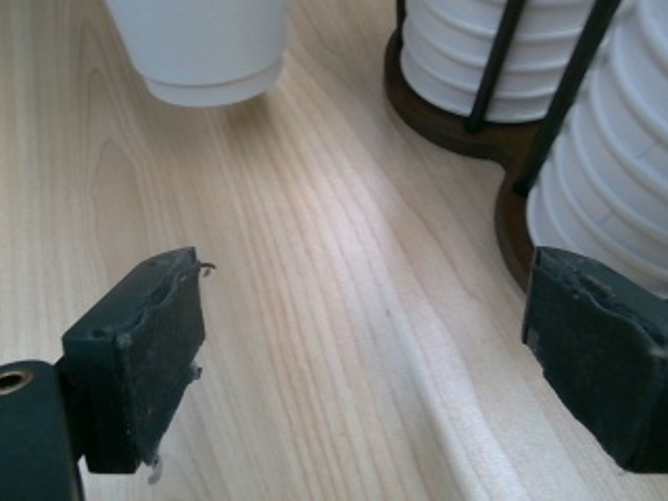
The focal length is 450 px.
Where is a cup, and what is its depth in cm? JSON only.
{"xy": [199, 49], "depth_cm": 16.5}
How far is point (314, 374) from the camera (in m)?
0.170
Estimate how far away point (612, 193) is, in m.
0.126
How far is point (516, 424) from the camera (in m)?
0.156
